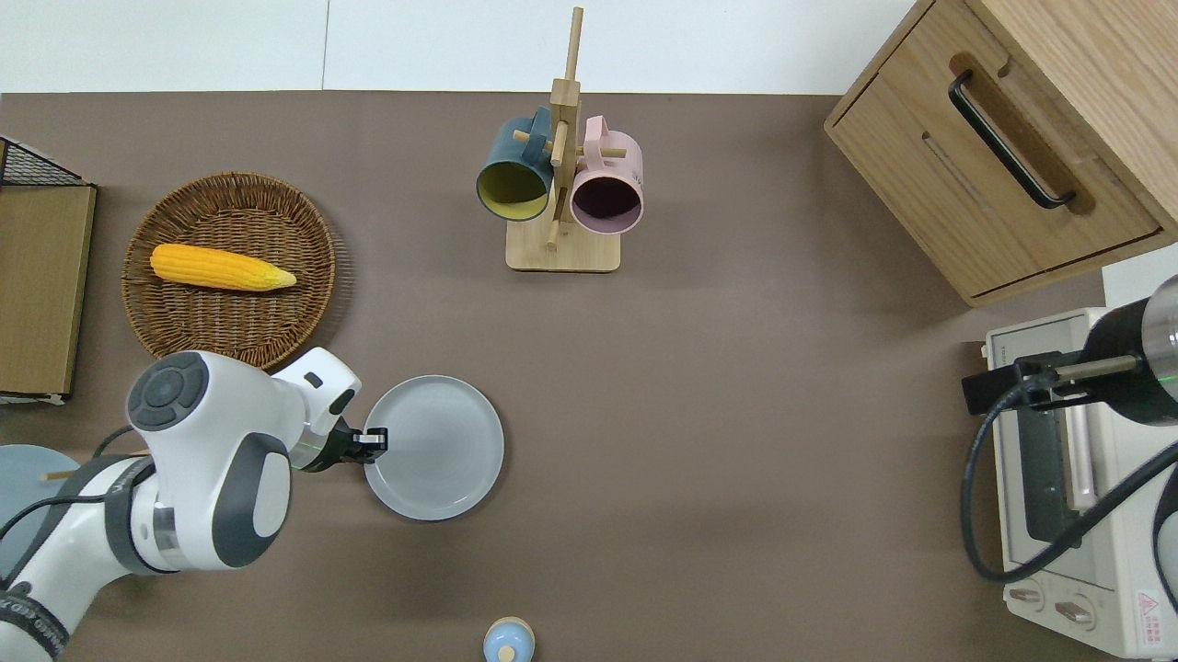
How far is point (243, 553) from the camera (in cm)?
51.6
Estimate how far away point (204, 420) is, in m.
0.499
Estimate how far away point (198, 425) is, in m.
0.496
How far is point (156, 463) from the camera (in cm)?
49.4
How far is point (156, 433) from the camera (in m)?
0.487
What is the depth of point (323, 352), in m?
0.667
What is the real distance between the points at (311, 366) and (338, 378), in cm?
3.3
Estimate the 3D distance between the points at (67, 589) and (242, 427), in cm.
16.6
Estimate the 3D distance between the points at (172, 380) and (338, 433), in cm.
20.8
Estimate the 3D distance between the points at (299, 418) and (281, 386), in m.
0.035
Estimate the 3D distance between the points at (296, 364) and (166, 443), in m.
0.177
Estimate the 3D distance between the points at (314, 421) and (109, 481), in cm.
16.4
